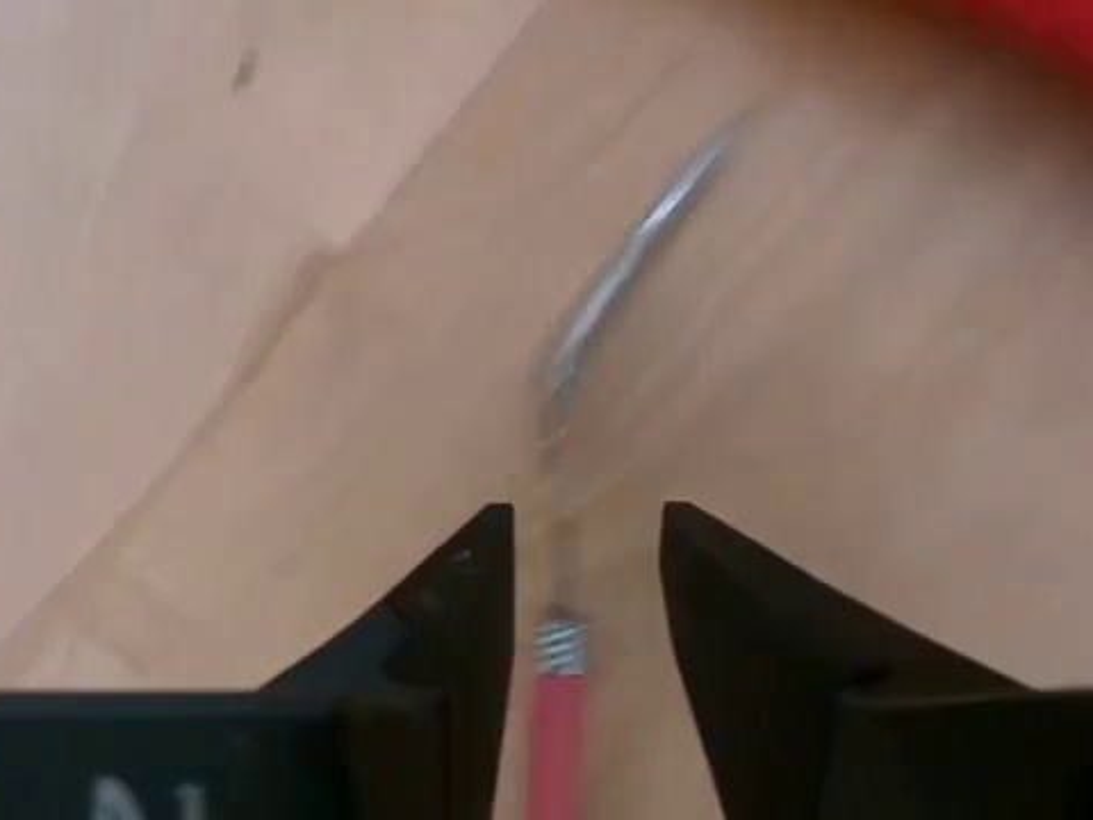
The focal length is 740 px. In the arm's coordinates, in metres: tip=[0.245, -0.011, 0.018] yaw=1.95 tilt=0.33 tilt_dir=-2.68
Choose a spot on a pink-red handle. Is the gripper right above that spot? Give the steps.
Pink-red handle: at (556, 720)
Going straight down, the gripper lands at: (580, 517)
Gap right in the picture ≈ -0.004 m
Gap up in the picture ≈ -0.038 m
Picture right, in the arm's axes = (cos(yaw), sin(yaw)) = (cos(1.95), sin(1.95)) = (-0.370, 0.929)
Picture up, in the arm's axes = (-sin(yaw), cos(yaw)) = (-0.929, -0.370)
Move = gap right × picture right + gap up × picture up = -0.004 × (-0.370, 0.929) + (-0.038) × (-0.929, -0.370) = (0.037, 0.010) m
New position = tip + move = (0.245, -0.011) + (0.037, 0.010) = (0.282, -0.001) m
Length of the move = √(0.037² + 0.010²) = 0.038 m
Lined up (within 0.02 m)? 0.038 ≥ 0.02, so no
